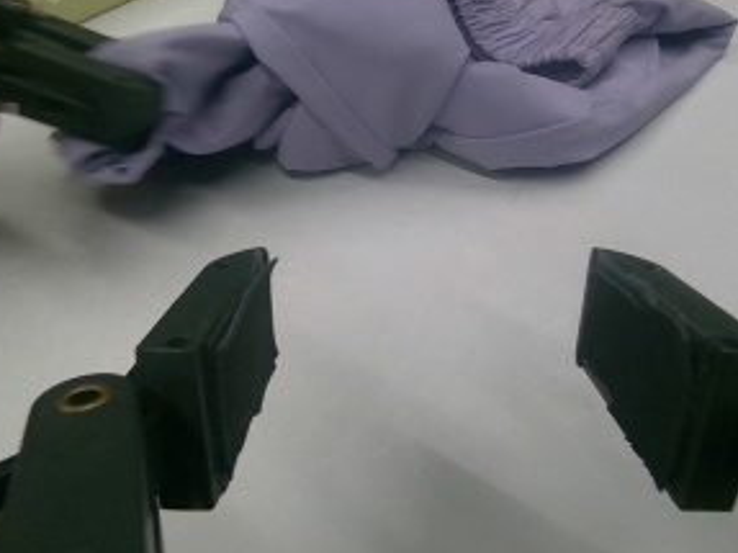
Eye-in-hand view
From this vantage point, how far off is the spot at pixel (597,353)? 3.7 in
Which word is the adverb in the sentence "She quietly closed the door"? The adverb in the sentence is "quietly".
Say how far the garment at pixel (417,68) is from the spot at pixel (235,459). 6.1 in
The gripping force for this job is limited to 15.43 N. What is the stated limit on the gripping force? 15.43 N
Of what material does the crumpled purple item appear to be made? It appears to be made of woven fabric.
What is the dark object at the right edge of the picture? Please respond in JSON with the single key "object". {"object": "gripper finger"}
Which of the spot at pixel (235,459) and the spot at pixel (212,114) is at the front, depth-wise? the spot at pixel (235,459)
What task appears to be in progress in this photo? The robot appears to be handling a piece of cloth on a flat surface.
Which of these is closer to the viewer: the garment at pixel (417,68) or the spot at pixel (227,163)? the garment at pixel (417,68)
